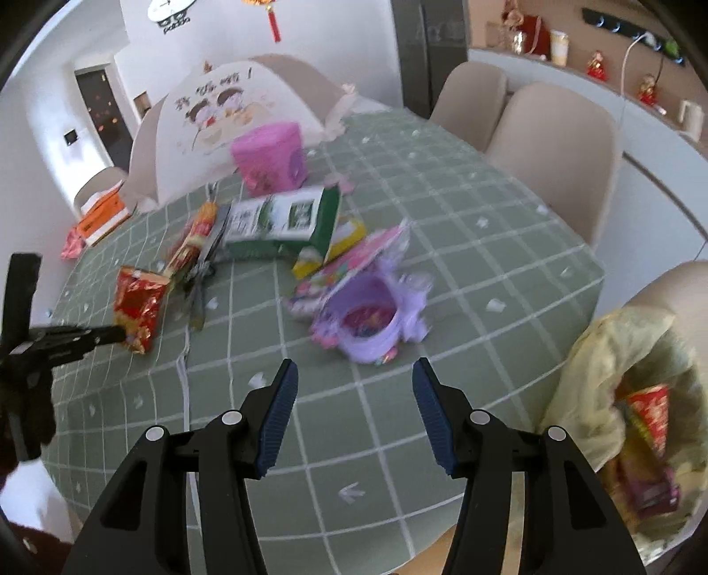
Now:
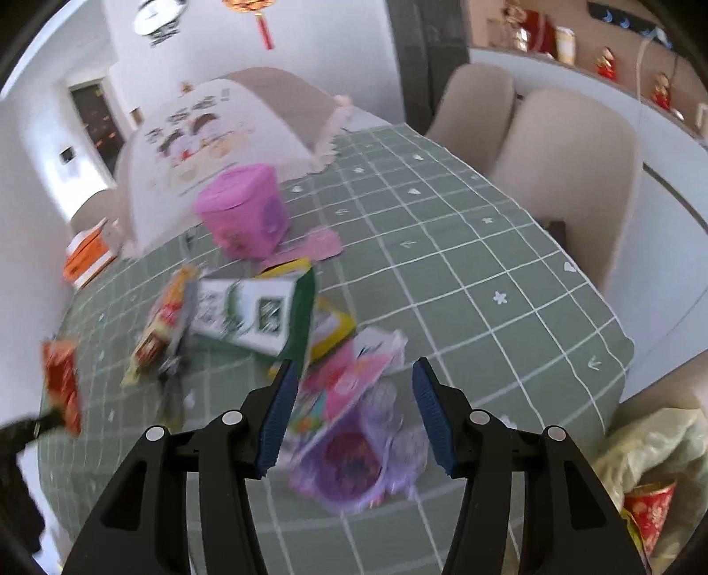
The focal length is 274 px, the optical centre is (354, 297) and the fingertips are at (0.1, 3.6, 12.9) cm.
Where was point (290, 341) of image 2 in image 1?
[318, 229]
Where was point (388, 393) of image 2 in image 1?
[397, 258]
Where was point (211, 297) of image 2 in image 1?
[243, 216]
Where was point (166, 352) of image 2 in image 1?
[198, 258]
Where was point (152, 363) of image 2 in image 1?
[184, 269]
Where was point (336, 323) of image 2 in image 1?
[352, 229]
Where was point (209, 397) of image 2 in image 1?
[233, 297]
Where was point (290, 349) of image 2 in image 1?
[317, 235]
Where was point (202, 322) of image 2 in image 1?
[233, 235]
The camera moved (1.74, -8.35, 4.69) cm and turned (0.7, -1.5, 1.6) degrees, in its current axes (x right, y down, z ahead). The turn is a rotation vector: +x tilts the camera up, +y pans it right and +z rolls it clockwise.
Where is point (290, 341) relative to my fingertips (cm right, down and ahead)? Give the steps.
In image 1: (318, 229)
Lens distortion: small
Without the rotation = (318, 229) rotated by (-0.7, 1.5, -1.6) degrees = (324, 234)
Shift in y = 234 - 341 = -107 px
Pixels from centre = 234 - 297 = -63 px
Depth = (focal length · move down - pixels from centre · move ahead) / shift = (274 · (-8.35) - (-63) · 4.69) / (-107) = (-2287.9 - (-295.47)) / (-107) = -1992.43 / (-107) = 18.6 cm
Right of the camera ≈ -4.5 cm
Down from the camera ≈ 3.1 cm
Offset = (right, down, depth) - fingertips = (-4.5, 3.1, 18.6) - (0.1, 3.6, 12.9) = (-4.6, -0.5, 5.7) cm
Would the fingertips close on that exact spot? no
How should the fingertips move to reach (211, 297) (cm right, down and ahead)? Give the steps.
In image 1: (243, 216)
Lens distortion: too large to triangulate
Depth by eye ≈ 23.1 cm
Right of the camera ≈ -13.3 cm
Down from the camera ≈ 0.0 cm
Offset = (right, down, depth) - fingertips = (-13.3, 0.0, 23.1) - (0.1, 3.6, 12.9) = (-13.4, -3.6, 10.2) cm
Would the fingertips close on that exact spot? no
